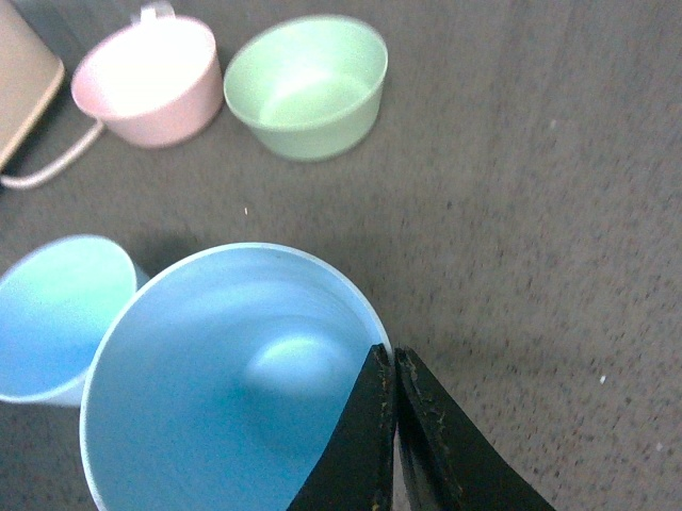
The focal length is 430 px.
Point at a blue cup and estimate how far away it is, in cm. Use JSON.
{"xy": [62, 295], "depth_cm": 22.3}
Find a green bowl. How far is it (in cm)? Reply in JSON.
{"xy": [304, 84], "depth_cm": 36.0}
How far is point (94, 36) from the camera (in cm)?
47.2
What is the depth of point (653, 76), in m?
0.307
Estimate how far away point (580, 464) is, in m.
0.198
